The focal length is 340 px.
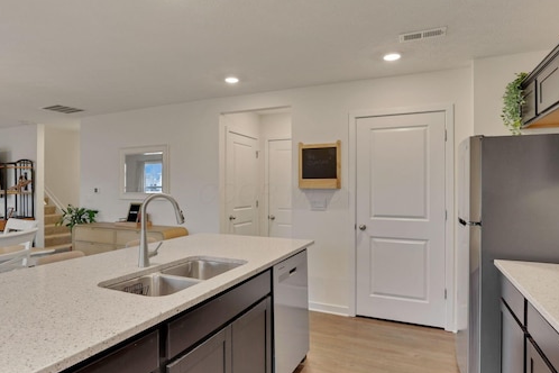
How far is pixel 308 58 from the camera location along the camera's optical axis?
9.88 ft

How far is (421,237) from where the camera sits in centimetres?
335

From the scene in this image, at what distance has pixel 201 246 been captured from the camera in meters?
2.48

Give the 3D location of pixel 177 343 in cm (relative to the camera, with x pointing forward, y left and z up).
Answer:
(127, 39, -59)

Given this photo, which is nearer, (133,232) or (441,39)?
(441,39)

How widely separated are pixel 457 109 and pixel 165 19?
8.68ft

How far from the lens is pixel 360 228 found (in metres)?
3.57

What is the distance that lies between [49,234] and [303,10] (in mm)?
6545

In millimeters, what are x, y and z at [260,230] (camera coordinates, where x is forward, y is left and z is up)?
(5099, 284, -667)

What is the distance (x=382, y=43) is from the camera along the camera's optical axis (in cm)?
269

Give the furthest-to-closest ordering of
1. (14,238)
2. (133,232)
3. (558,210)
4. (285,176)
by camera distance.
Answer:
(285,176), (133,232), (14,238), (558,210)

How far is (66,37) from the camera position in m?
2.49

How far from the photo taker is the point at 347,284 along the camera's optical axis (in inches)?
142

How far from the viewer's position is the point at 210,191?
4.35m

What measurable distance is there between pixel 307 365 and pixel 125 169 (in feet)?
12.5

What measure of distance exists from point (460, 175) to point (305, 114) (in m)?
1.83

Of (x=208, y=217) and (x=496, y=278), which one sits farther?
(x=208, y=217)

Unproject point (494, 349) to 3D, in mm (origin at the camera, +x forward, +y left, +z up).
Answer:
(2103, -1306, -996)

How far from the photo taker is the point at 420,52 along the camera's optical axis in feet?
9.44

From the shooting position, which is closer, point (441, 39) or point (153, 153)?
point (441, 39)

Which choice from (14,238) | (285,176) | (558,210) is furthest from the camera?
(285,176)

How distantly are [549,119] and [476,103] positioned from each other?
28.2 inches

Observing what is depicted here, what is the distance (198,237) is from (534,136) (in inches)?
97.7
